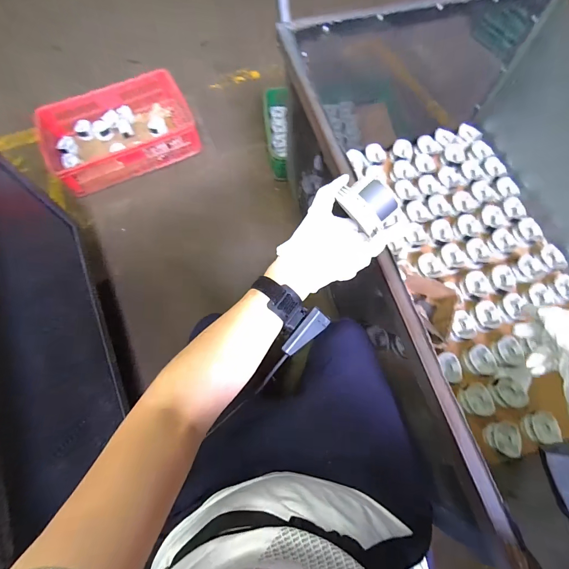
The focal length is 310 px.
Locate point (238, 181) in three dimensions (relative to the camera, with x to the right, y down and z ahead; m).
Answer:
(-0.246, -0.553, 1.679)

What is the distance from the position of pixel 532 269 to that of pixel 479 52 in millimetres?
949

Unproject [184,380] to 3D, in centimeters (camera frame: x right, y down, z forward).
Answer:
(-10.3, 9.8, 32.0)

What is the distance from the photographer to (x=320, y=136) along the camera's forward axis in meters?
0.624

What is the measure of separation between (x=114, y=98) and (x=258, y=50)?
0.753m

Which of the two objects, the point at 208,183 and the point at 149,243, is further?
the point at 208,183

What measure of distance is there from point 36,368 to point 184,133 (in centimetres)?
114.9

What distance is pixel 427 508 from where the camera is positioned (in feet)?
1.368

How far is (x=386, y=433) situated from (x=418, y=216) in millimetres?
759

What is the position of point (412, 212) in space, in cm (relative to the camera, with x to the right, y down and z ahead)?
(41.8, -23.4, 102.2)

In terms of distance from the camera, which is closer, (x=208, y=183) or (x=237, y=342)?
(x=237, y=342)

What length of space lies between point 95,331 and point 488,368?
1055 millimetres

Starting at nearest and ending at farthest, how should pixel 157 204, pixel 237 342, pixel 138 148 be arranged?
1. pixel 237 342
2. pixel 138 148
3. pixel 157 204

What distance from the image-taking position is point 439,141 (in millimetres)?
1120

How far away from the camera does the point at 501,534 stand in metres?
0.356

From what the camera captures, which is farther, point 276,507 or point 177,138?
point 177,138

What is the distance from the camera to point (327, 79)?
1372 millimetres

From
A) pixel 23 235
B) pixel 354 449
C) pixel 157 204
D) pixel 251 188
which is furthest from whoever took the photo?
pixel 251 188

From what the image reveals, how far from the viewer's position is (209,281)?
1.399 metres

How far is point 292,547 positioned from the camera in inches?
11.81

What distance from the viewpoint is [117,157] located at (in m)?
1.301

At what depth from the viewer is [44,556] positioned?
0.189 m

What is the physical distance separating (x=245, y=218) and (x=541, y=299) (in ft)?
4.116
